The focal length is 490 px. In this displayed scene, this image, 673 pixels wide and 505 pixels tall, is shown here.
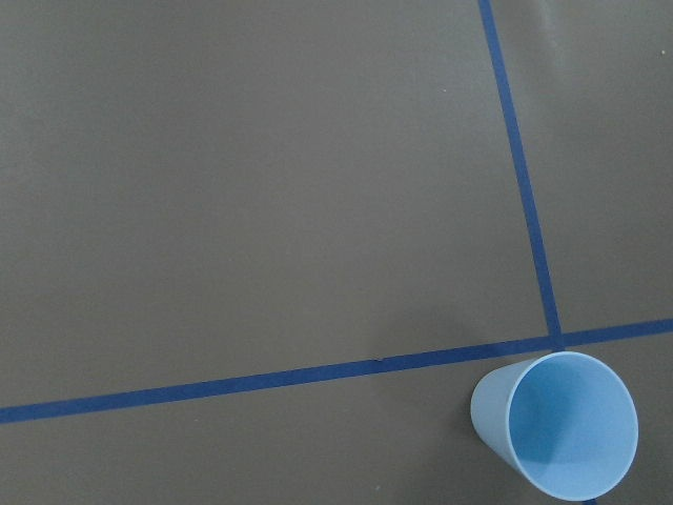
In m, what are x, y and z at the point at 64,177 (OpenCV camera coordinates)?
(-0.199, -0.057, 0.357)

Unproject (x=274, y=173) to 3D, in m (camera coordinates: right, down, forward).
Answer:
(-0.047, -0.062, 0.371)

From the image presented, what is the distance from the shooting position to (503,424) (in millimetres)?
274

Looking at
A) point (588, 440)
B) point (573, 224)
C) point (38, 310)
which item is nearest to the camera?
point (588, 440)

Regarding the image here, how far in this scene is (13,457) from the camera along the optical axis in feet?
1.039

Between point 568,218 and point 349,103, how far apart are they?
195 mm

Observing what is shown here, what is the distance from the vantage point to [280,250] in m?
0.360

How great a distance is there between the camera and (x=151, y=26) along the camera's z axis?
0.387m

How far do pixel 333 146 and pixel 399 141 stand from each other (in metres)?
0.052

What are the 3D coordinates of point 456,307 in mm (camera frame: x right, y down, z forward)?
(89, 39, 363)

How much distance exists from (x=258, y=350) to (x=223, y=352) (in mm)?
24

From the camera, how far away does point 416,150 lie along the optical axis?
0.385 m

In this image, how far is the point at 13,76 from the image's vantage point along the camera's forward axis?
369mm

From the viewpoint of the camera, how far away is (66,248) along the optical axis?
346 millimetres

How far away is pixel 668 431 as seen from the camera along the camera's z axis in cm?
35.7

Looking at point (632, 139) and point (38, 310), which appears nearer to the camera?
point (38, 310)

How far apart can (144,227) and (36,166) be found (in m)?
0.092

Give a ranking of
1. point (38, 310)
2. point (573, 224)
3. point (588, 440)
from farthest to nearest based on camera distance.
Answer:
point (573, 224) > point (38, 310) > point (588, 440)

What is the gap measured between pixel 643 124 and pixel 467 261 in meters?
0.198

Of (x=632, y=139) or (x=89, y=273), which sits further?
(x=632, y=139)

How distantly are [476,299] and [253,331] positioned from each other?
0.166 m

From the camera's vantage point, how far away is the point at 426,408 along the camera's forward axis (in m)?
0.346

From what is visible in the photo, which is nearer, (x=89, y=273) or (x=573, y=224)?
(x=89, y=273)
